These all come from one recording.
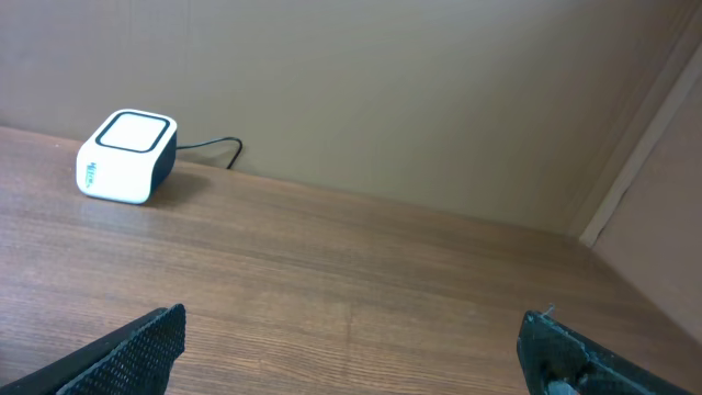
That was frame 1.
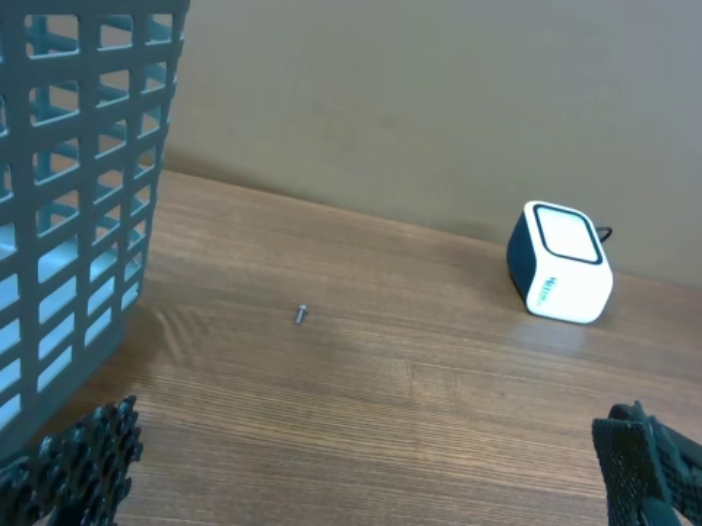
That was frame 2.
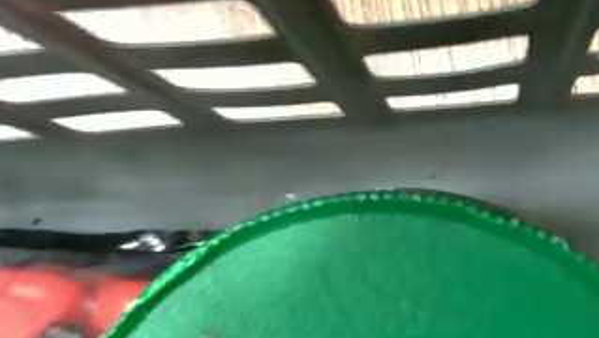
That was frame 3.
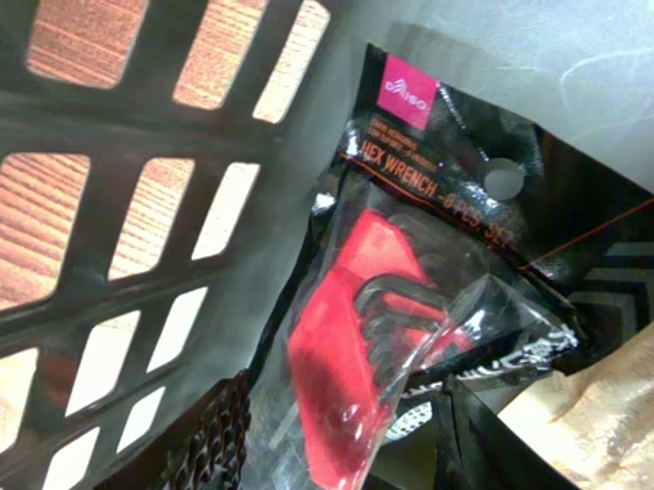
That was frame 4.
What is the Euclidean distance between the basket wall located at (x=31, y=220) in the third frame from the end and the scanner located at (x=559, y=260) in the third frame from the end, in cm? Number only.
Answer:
45
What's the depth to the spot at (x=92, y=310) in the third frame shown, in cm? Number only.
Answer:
14
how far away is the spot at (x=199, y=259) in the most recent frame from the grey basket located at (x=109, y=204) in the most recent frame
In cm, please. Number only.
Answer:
4
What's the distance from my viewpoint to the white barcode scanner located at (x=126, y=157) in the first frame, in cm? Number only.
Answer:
44
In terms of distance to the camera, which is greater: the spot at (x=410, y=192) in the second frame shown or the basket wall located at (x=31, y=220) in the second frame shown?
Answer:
spot at (x=410, y=192) in the second frame shown
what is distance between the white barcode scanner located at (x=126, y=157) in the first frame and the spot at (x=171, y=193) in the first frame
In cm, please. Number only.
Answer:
8
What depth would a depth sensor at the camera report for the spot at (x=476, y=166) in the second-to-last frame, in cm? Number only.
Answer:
14
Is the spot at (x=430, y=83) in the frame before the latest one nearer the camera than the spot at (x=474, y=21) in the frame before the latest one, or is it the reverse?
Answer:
spot at (x=474, y=21) in the frame before the latest one
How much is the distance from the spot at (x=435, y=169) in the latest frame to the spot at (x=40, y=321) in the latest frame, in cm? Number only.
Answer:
8
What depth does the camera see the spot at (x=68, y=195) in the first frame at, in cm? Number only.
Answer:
44
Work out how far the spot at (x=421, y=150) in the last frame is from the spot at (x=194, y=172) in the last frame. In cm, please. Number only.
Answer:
5
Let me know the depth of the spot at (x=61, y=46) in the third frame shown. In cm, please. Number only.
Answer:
10
